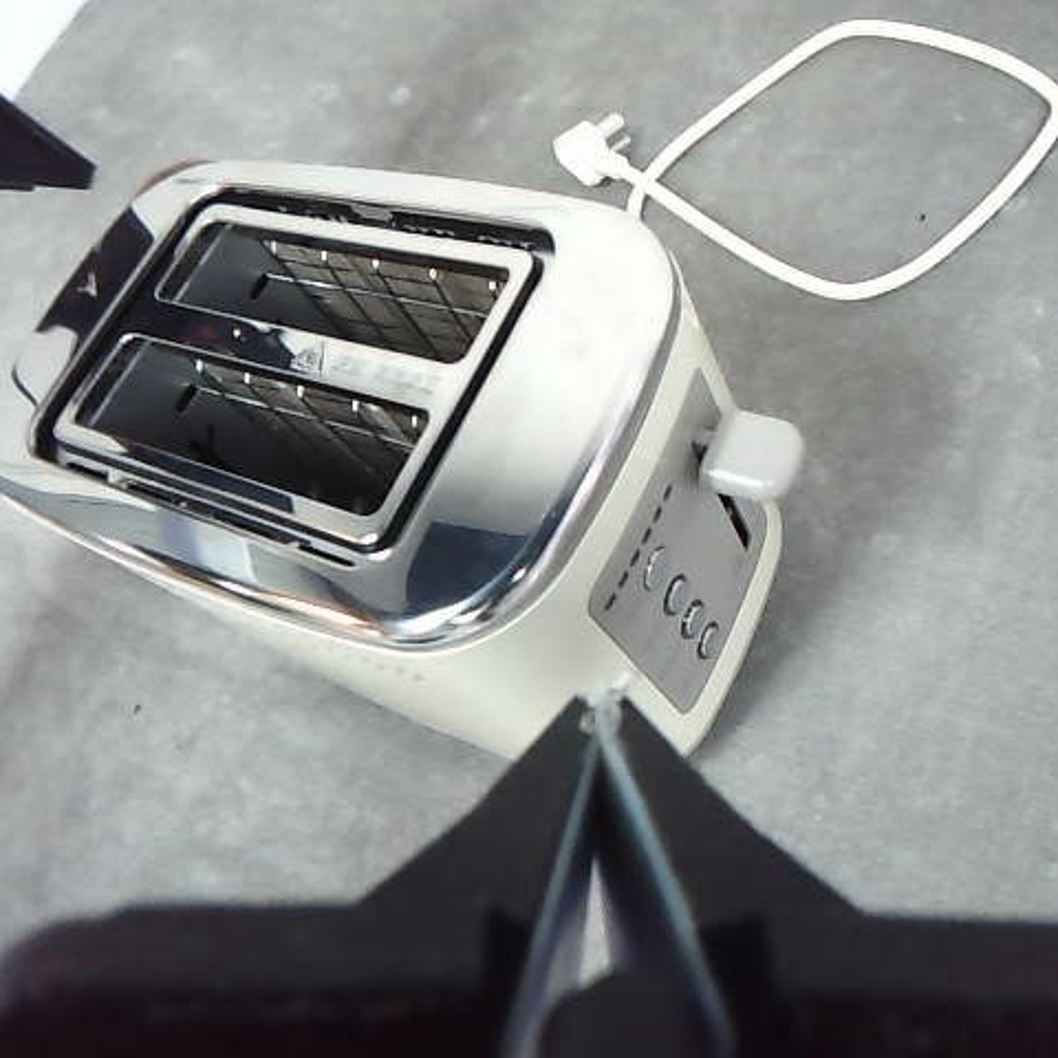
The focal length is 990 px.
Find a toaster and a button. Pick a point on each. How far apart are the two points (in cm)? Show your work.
Toaster: at (415, 424), depth ≈ 30.5 cm
Button: at (675, 594), depth ≈ 32.3 cm
Difference across the image ≈ 9.7 cm
Depth difference = 32.3 - 30.5 = 1.8 cm
Total distance = √(difference across the image² + depth difference²) = √(9.7² + 1.8²) = 9.9 cm
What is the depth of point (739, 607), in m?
0.378
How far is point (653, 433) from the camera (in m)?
0.284
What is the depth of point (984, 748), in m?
0.372
